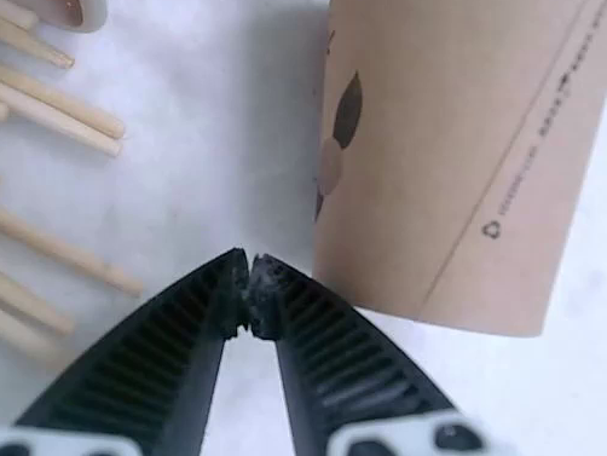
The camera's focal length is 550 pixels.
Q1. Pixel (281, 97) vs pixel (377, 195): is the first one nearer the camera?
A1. No.

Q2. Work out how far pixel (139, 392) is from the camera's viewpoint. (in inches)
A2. 3.6

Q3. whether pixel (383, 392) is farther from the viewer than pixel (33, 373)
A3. No.

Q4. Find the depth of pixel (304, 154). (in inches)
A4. 7.2

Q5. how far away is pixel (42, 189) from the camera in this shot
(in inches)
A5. 6.3

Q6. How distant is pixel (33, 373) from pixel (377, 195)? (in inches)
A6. 4.3

